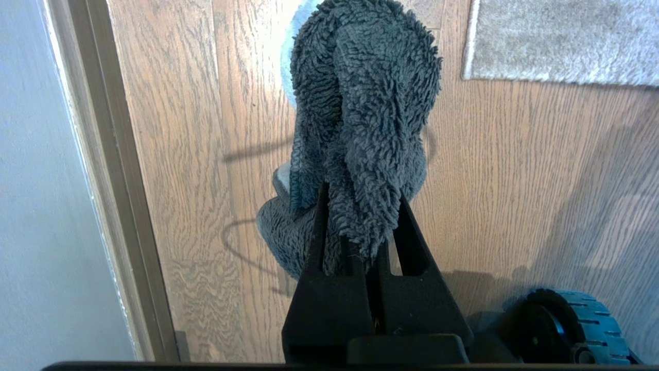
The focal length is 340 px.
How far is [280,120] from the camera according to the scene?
1.354ft

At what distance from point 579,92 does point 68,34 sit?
55.1cm

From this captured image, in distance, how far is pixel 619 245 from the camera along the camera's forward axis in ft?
1.54

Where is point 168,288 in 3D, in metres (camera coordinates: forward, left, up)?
(0.521, 0.249, -0.151)

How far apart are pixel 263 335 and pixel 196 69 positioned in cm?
41.6

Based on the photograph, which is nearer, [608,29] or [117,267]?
[608,29]

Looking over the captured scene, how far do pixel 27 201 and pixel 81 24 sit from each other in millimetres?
180

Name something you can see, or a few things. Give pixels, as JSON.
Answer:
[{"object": "small dark grey fuzzy cloth", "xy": [361, 118]}]

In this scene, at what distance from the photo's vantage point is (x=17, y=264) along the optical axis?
293mm

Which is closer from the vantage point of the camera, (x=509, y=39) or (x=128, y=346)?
(x=509, y=39)

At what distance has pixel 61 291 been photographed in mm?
345

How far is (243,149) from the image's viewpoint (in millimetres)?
428

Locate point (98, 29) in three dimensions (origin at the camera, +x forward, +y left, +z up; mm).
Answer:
(354, 244, 172)

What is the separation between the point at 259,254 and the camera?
1.612 ft

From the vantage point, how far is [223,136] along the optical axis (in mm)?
421

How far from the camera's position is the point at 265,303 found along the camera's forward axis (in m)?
0.53

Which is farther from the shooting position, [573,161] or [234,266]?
[234,266]

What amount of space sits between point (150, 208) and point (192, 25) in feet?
0.81
